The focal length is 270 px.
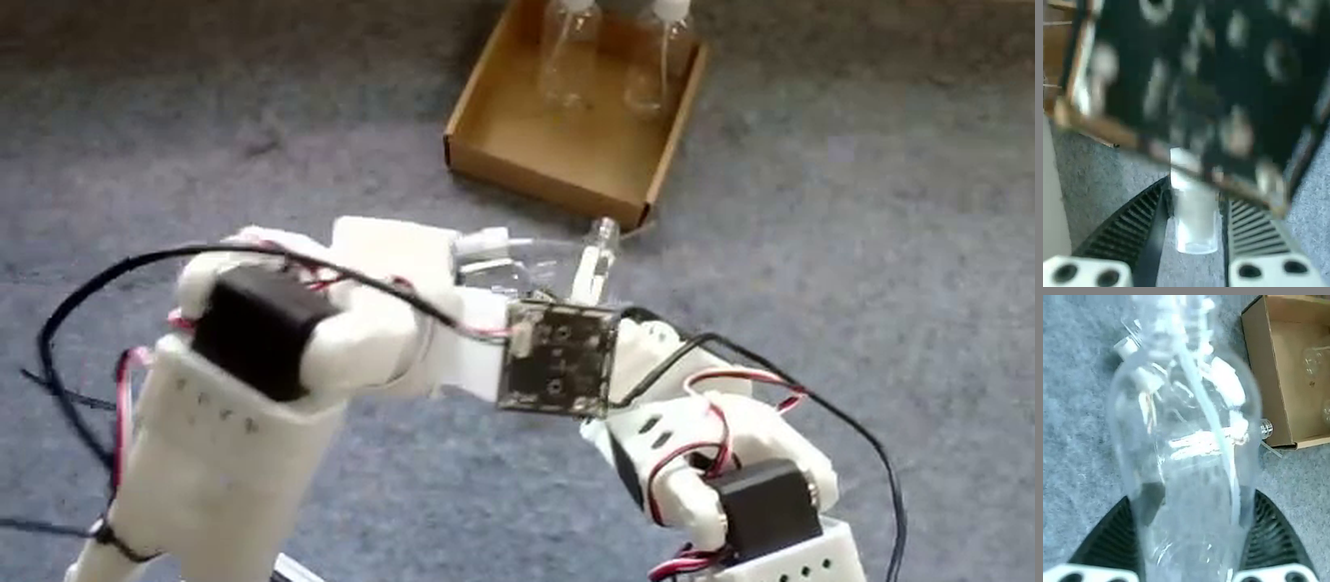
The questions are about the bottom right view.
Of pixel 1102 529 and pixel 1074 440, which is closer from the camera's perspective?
pixel 1102 529

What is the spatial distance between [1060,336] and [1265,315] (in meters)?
0.18

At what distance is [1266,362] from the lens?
26.2 centimetres

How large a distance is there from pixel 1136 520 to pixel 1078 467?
0.393 ft

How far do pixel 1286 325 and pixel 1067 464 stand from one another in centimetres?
28.1

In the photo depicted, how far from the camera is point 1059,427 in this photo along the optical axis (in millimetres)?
205

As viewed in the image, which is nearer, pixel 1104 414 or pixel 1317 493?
pixel 1104 414

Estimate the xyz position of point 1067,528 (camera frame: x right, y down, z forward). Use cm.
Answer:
(-8.4, 6.4, 19.9)

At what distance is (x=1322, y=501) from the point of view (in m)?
0.31

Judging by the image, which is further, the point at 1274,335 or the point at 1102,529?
the point at 1274,335

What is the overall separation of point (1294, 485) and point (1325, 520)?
0.06m

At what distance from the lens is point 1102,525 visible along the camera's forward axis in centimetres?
9.3

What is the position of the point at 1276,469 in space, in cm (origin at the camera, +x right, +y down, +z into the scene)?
(9.7, 3.4, 28.5)

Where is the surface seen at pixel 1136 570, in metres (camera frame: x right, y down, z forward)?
(-0.016, 0.042, 0.088)

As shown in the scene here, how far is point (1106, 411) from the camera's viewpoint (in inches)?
8.67

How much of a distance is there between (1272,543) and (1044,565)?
170 millimetres

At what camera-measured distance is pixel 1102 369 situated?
8.81 inches

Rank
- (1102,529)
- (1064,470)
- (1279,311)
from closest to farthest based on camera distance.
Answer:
(1102,529) → (1064,470) → (1279,311)

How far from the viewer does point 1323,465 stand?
317 millimetres

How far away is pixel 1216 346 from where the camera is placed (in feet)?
0.83

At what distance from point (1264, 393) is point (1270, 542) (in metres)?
0.20

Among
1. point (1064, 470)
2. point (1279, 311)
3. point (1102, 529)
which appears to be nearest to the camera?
point (1102, 529)

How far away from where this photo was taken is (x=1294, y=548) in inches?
3.15
